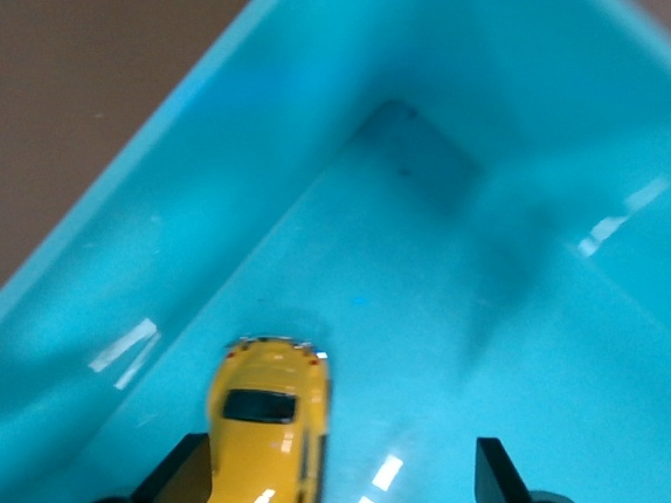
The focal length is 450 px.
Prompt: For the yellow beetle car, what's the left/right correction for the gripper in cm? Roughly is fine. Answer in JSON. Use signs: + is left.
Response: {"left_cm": 3}

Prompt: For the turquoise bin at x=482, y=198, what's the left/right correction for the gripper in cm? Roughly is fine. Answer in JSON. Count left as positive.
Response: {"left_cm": -6}

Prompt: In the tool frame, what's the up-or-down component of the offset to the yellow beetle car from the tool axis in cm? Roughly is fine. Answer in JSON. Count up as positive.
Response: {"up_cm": 2}

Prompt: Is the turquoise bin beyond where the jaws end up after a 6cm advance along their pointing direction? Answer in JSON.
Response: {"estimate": false}

